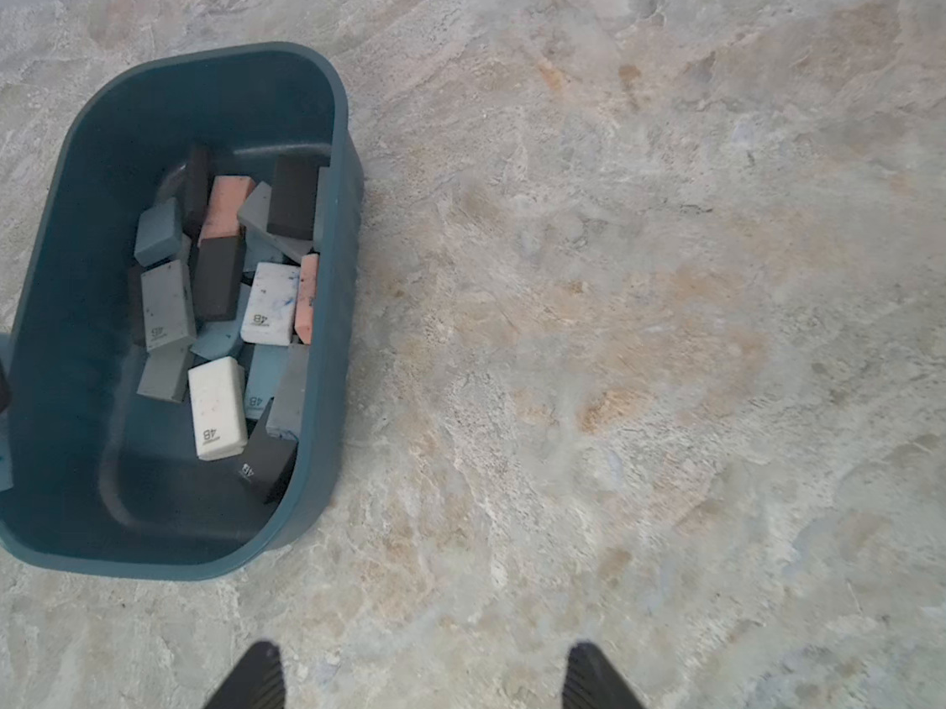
In image terms, the vertical direction the white eraser @ (x=214, y=379) must move to reach the blue eraser @ (x=158, y=235) is up.
In this image, the farther of the dark teal plastic tub @ (x=113, y=505) and the grey rectangular eraser @ (x=287, y=392) from the gripper's fingertips is the dark teal plastic tub.
To be horizontally centred in the photo, the white eraser @ (x=214, y=379) would need to move right.
From the camera's view, the blue eraser @ (x=158, y=235) is located, with respect to the hand, on the left.
